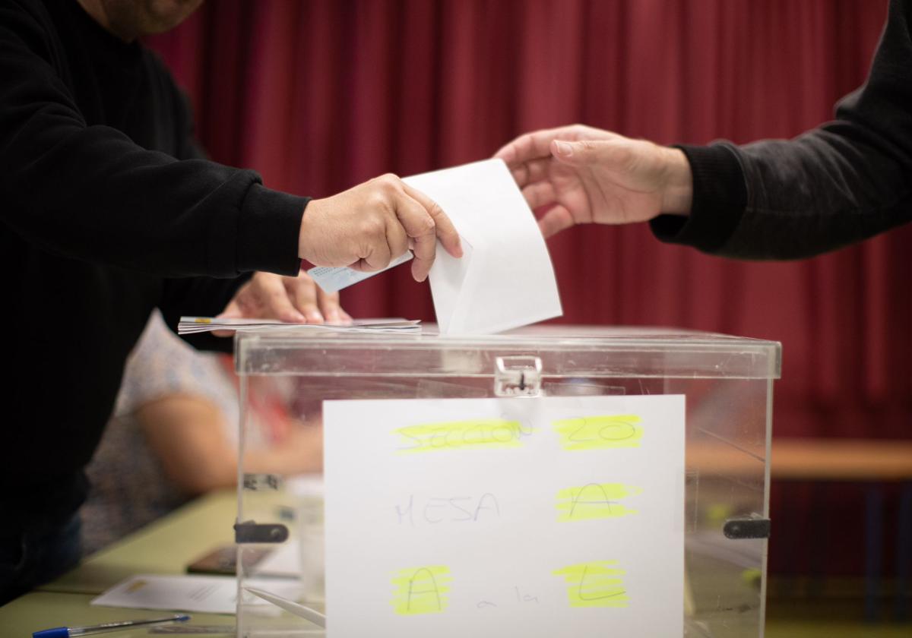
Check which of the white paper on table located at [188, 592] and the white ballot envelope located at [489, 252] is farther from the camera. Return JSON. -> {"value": "white paper on table"}
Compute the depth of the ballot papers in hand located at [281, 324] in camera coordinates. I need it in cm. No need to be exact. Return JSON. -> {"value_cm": 78}
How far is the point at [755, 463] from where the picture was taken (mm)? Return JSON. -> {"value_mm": 723}
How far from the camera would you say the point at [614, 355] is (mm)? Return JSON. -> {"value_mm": 706}
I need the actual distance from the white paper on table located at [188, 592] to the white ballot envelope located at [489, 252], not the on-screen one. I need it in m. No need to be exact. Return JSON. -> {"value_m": 0.44}
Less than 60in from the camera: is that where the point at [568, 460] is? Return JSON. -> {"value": true}
